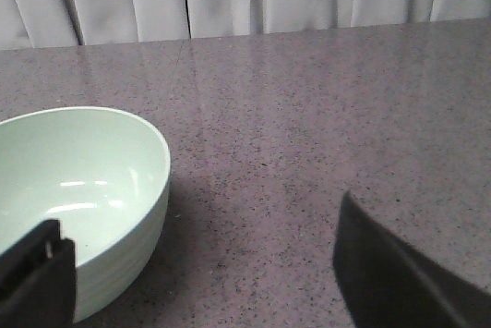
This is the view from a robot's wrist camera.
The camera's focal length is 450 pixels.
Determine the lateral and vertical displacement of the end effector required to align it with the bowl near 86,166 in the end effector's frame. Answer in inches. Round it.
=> left: 4, down: 4
